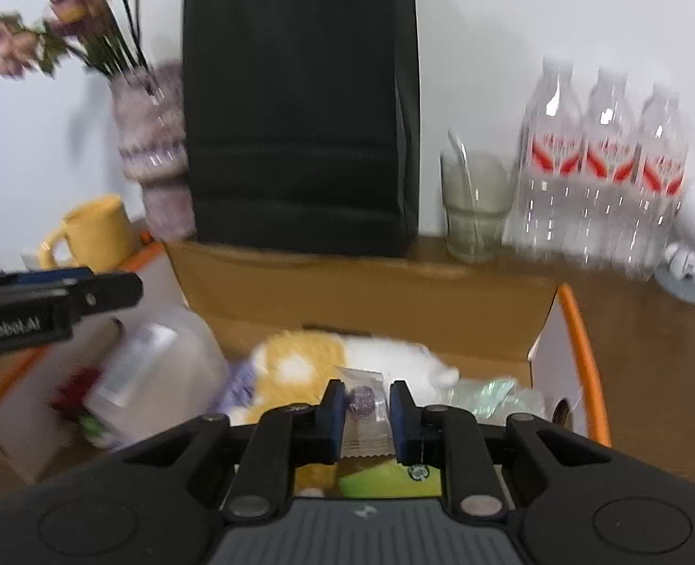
So how far away from us is the surface at (420,110) in this picture? Reply in plain English.
=> It's about 423 mm away.
So how far away from us is the surface at (386,266) in this picture? Reply in plain English.
=> It's about 272 mm away.
So how far away from us is the surface at (528,171) in this picture? Reply in plain English.
=> It's about 368 mm away.
